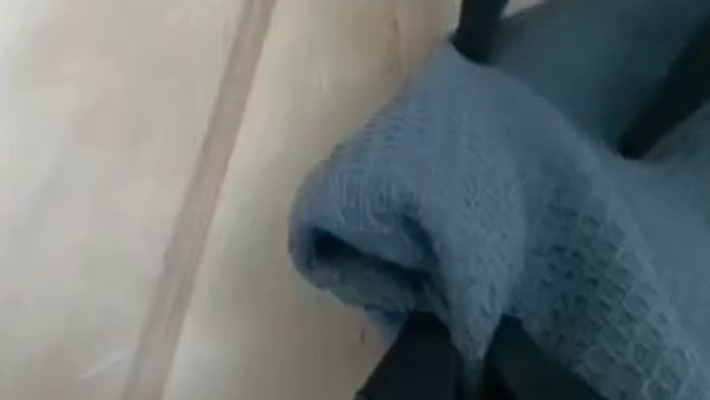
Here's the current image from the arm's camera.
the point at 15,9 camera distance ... 129 millimeters.
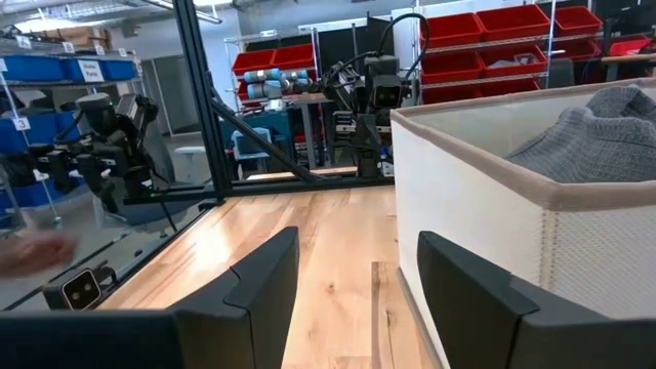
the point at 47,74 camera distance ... 2939 millimeters.
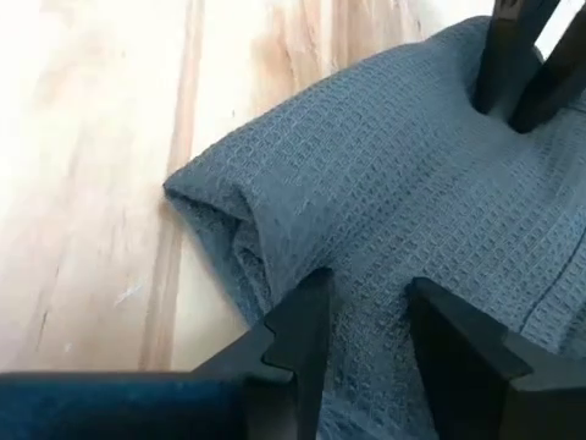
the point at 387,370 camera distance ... 101 millimeters.
